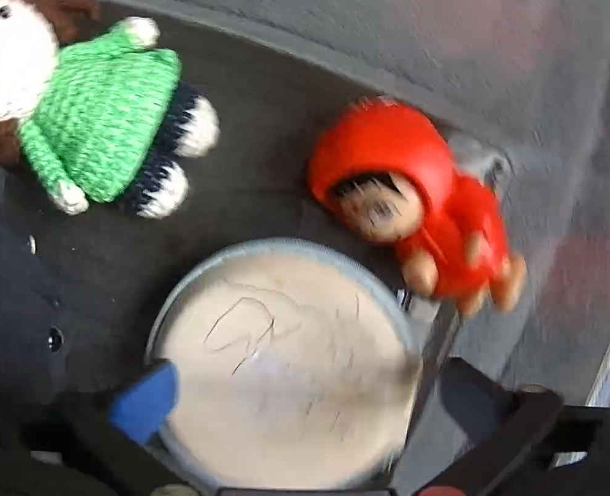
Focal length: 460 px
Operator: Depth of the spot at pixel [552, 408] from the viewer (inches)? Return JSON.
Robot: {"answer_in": 3.1}
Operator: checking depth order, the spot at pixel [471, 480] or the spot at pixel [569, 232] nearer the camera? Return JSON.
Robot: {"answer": "spot at pixel [471, 480]"}
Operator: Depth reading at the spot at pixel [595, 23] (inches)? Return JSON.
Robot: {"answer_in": 10.1}
